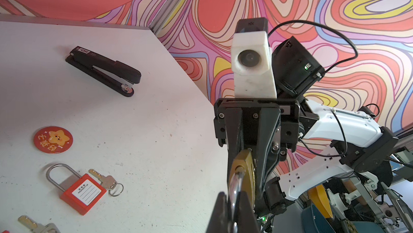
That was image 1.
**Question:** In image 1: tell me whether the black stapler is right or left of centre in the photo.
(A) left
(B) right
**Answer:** A

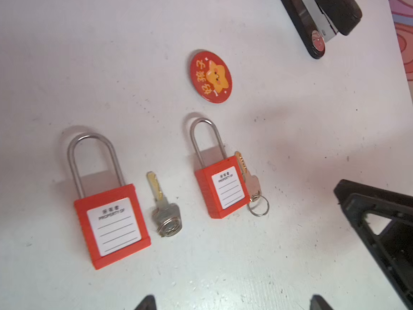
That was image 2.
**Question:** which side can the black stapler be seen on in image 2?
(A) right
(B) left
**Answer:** A

